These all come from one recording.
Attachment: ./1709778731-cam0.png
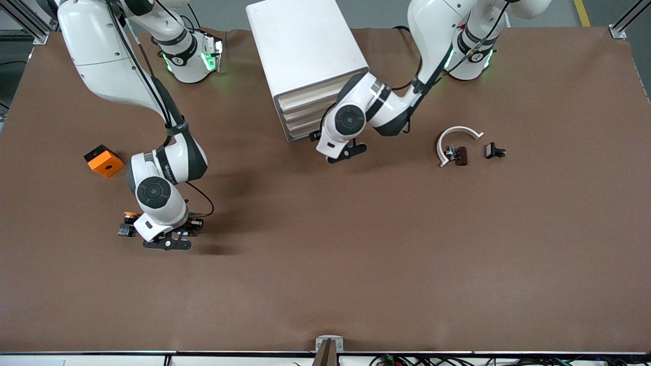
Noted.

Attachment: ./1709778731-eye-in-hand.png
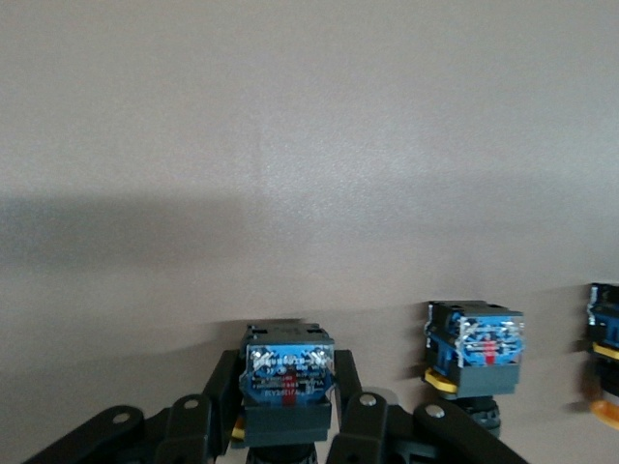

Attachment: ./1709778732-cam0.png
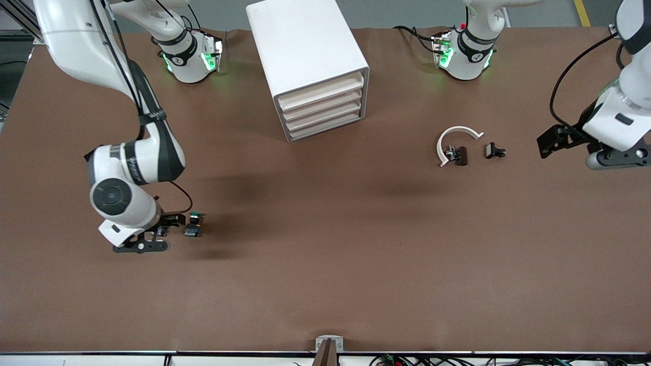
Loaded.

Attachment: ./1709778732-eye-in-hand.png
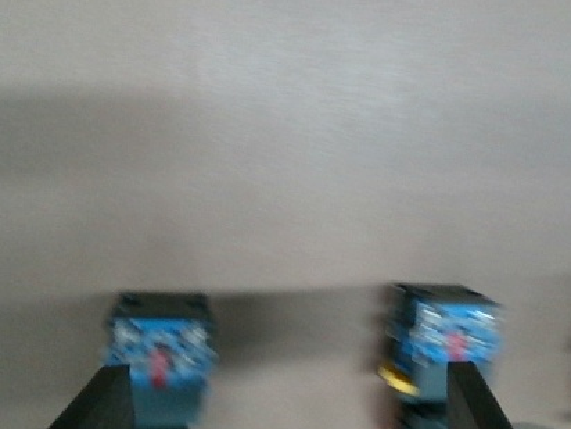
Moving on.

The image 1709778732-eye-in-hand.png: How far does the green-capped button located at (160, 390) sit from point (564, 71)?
20.5 centimetres
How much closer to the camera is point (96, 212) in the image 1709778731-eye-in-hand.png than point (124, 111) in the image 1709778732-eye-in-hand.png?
4.1 centimetres
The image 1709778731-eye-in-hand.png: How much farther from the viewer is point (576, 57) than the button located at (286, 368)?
5.9 centimetres
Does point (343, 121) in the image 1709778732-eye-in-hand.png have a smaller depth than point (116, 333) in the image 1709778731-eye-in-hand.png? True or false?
False
